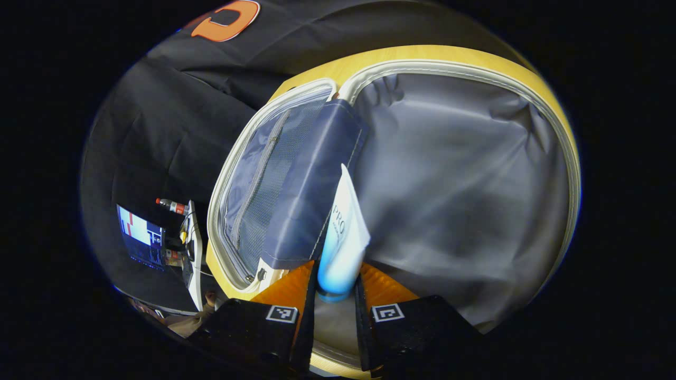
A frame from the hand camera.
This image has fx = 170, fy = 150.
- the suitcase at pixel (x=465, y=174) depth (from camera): 105 mm
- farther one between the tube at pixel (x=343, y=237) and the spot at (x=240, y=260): the spot at (x=240, y=260)
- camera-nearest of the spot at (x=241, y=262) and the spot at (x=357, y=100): the spot at (x=357, y=100)
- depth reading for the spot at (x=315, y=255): 123 mm
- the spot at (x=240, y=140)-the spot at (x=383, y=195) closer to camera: the spot at (x=383, y=195)
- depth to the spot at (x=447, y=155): 117 mm
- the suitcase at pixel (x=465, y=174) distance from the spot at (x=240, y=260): 251 mm
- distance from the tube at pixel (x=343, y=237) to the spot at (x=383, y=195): 70 mm
